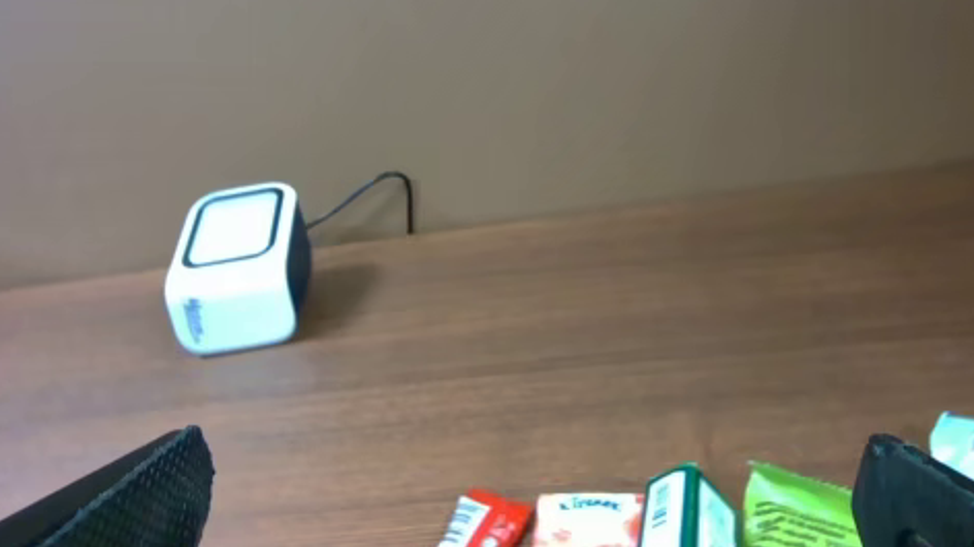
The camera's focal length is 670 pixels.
Prompt: Could you tell me the side and height adjustment to line the gripper up with the green box at (688, 529)?
A. right by 6 centimetres / up by 14 centimetres B. left by 6 centimetres / up by 14 centimetres C. left by 6 centimetres / down by 14 centimetres D. right by 6 centimetres / down by 14 centimetres
Response: D

Prompt: How far forward is the green box at (688, 529), measured from the fingertips along where the gripper points?
A. 28 centimetres B. 11 centimetres C. 46 centimetres D. 17 centimetres
Response: B

